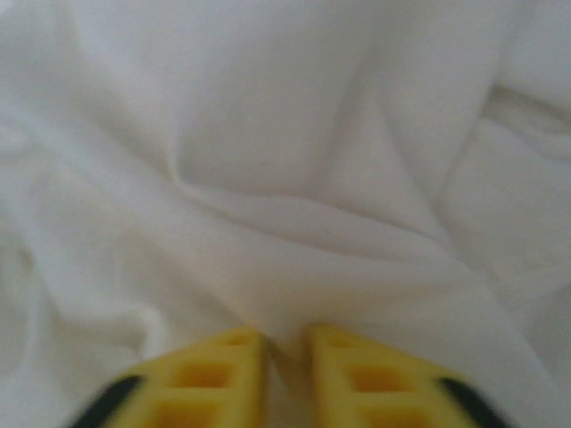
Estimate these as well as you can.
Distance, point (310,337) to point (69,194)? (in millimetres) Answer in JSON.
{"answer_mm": 86}
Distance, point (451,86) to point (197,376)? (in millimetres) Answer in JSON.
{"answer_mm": 102}
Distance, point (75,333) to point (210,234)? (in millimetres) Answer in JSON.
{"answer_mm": 58}
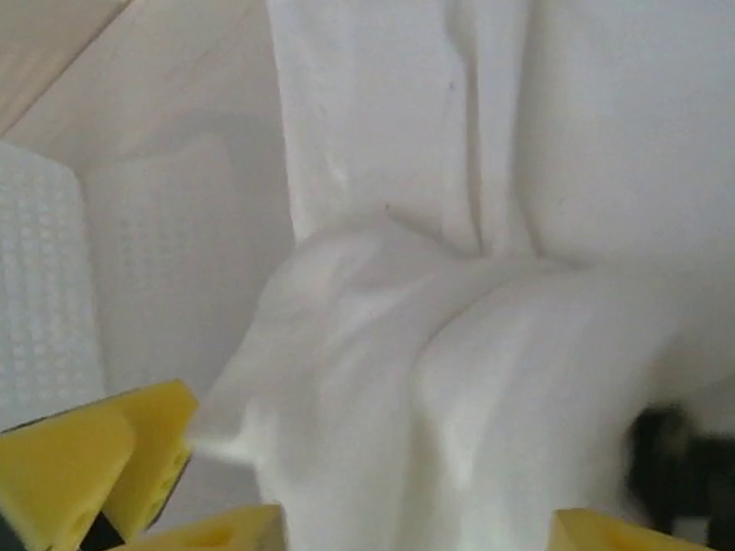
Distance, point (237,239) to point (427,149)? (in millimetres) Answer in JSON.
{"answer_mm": 140}
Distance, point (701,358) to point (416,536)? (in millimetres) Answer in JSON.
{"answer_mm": 78}
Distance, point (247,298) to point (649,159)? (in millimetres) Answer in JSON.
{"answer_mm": 219}
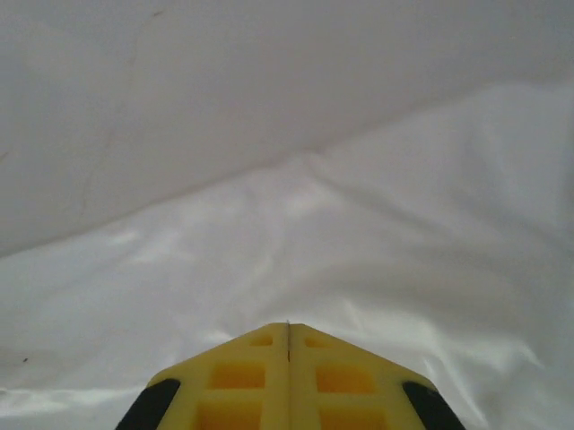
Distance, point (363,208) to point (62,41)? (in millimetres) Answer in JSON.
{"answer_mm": 290}
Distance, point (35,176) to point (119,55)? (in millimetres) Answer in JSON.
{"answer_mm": 133}
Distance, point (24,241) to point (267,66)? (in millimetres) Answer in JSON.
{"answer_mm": 267}
